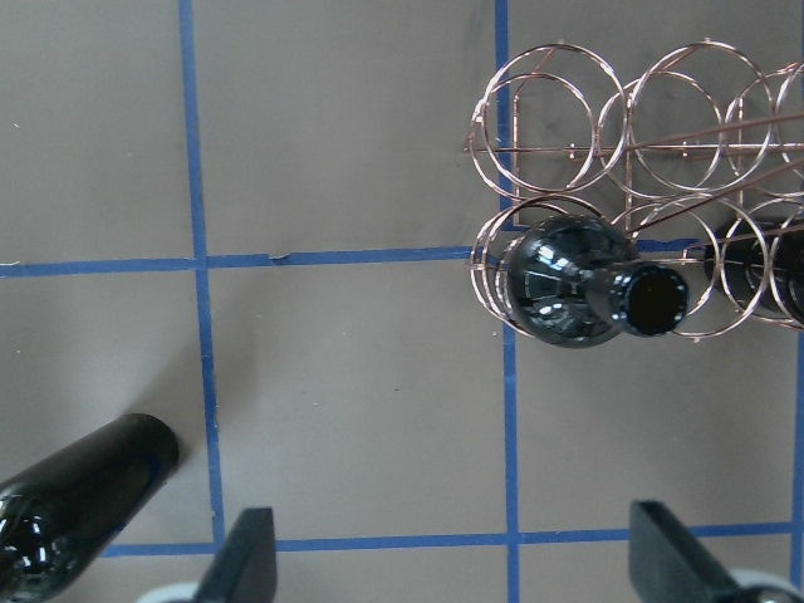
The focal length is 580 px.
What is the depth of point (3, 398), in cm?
47.5
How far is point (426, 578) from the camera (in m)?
0.49
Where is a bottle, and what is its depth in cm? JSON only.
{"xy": [616, 288], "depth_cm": 21.6}
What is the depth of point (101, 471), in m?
0.37
